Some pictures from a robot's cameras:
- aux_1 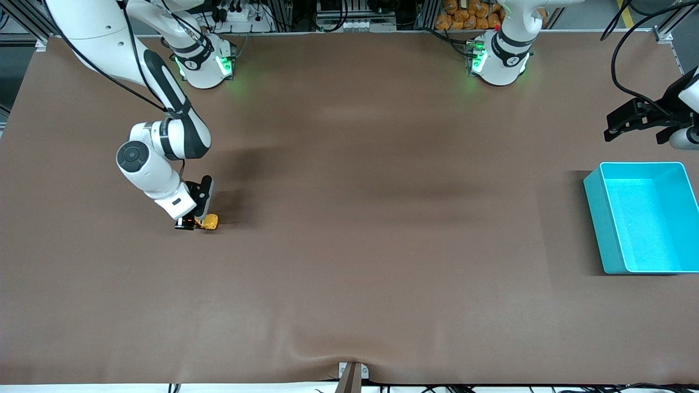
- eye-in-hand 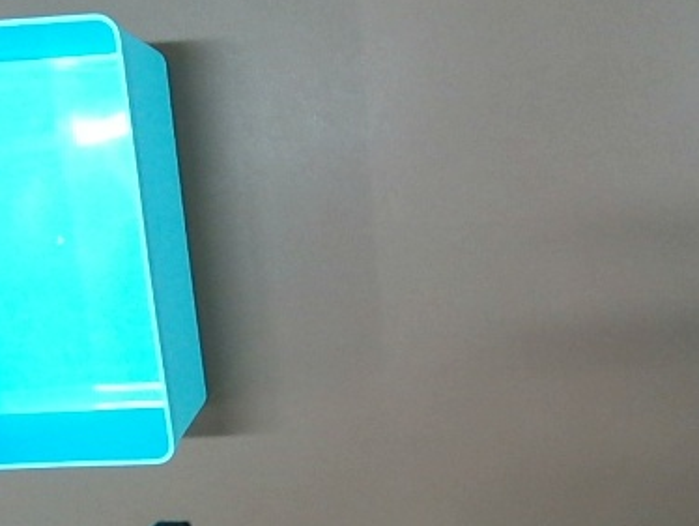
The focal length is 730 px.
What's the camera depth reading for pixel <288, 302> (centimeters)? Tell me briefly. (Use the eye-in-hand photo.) Around 63.2 centimetres.
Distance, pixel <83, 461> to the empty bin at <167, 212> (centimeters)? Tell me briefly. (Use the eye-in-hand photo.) ~20.0 centimetres
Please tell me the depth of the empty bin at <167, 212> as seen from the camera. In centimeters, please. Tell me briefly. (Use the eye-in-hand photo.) Estimated at 59.5 centimetres.
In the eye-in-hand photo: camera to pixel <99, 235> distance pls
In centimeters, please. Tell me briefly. Estimated at 65.0 centimetres.
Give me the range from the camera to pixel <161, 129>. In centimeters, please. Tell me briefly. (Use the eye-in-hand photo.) Approximately 59.7 centimetres.
